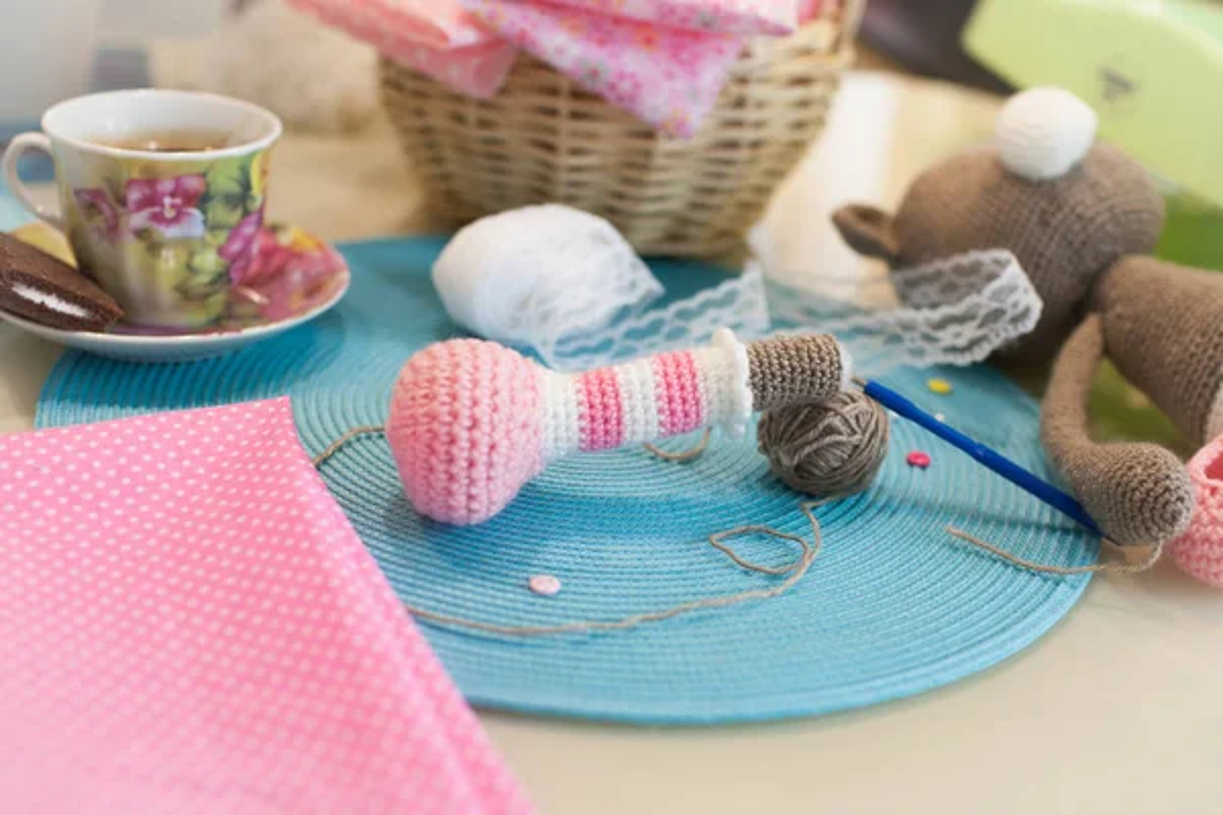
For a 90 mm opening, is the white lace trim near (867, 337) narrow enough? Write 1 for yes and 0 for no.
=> 1
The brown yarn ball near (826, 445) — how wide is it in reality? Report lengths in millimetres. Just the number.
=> 42
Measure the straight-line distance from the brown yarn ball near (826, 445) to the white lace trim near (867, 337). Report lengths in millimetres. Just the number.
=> 150
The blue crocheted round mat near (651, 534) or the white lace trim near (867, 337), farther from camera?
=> white lace trim
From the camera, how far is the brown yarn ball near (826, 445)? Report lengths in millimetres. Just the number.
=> 567
